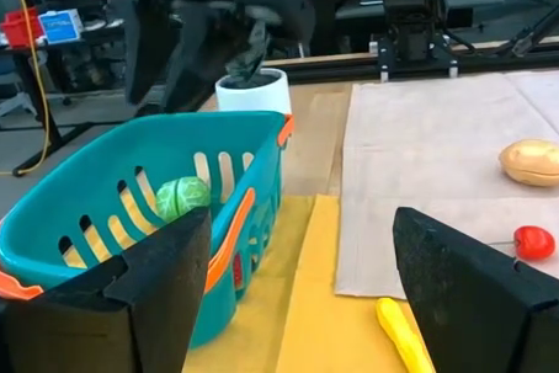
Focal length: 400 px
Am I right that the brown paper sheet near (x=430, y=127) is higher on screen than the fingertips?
yes
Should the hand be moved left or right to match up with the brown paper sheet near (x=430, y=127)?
right
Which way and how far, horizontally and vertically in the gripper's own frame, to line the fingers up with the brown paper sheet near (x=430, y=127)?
188 mm right, 80 mm down
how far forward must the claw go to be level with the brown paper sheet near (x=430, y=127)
377 mm
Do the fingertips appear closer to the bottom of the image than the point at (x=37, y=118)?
yes
